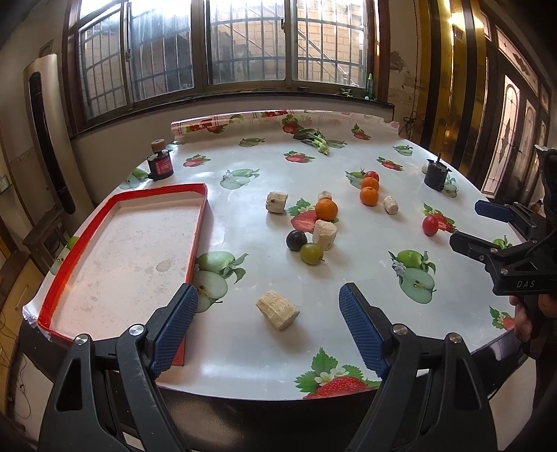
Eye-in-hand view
**Question:** After turning this image 90 degrees to the left, is the red-rimmed tray at 109,284 in the bottom or top half?
**Answer:** bottom

**Question:** Rotating the image by a full turn, which half holds the cork lid, left or right?
**Answer:** left

**Question:** If you stood in front of the camera looking at it, would the red-rimmed tray at 109,284 be on your left?
**Answer:** no

**Question:** For someone opposite the camera, to bring the green grape at 312,251 closer to the cork lid, should I say move it to your left or right?
**Answer:** right

**Question:** With a dark bar growing down from the image's top, would the cork lid stay uncovered longer than the green grape at 312,251?
**Answer:** no

**Question:** When rendering a z-buffer whose values increase with distance from the camera, which has the smaller value, the green grape at 312,251 or the cork lid?
**Answer:** the green grape

